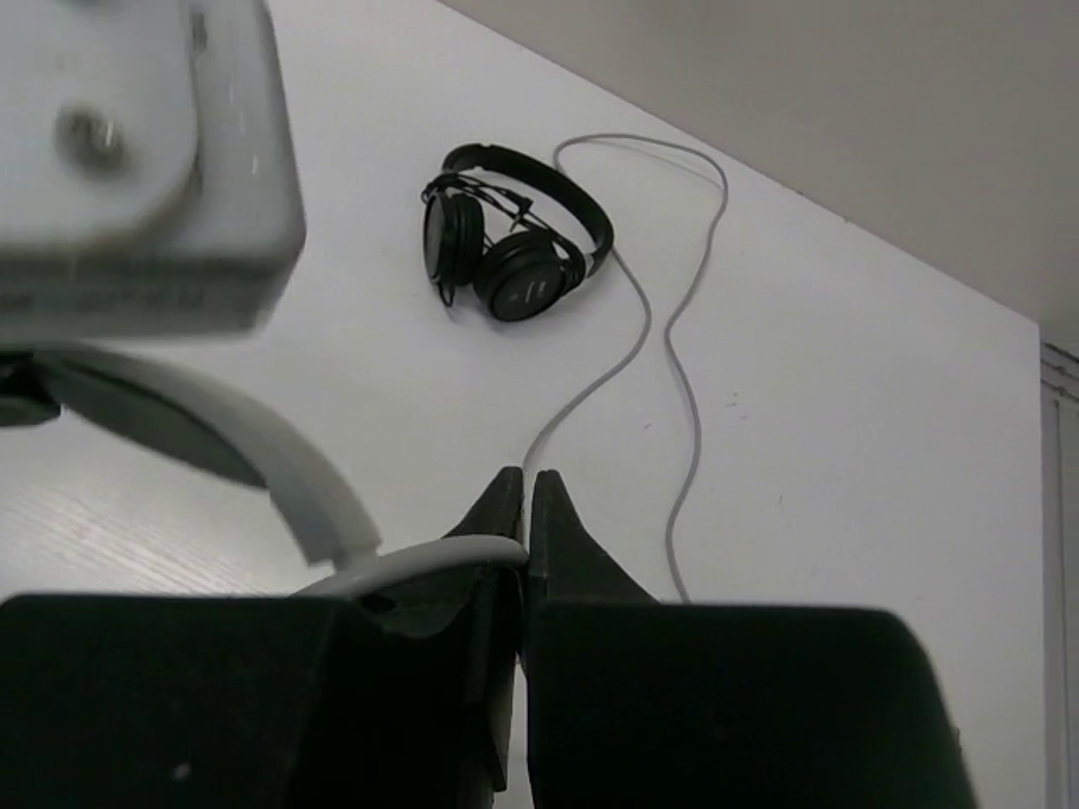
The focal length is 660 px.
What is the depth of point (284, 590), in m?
0.381
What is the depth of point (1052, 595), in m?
0.529
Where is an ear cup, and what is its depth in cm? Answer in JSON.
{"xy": [523, 278], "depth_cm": 47.1}
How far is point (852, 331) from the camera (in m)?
0.616
